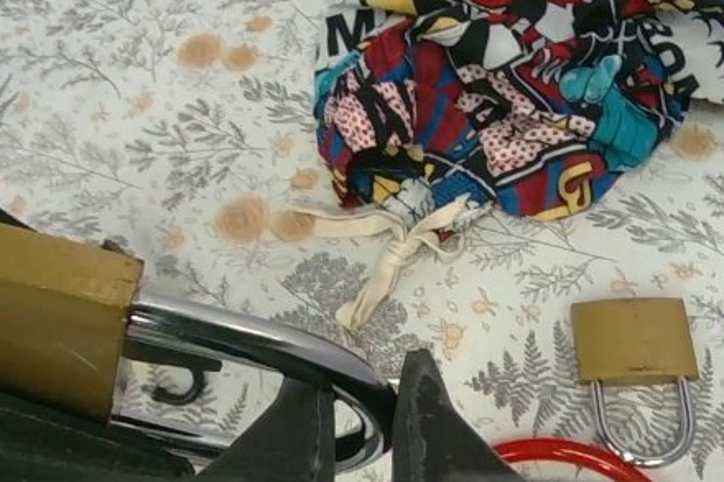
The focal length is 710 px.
**Question:** What's the camera depth reading for the brass padlock at column 635, row 349? Roughly is fine.
**Answer:** 16 inches

**Question:** Does a 1 inch opening suffice to grasp the brass padlock at column 635, row 349 across its width?
**Answer:** no

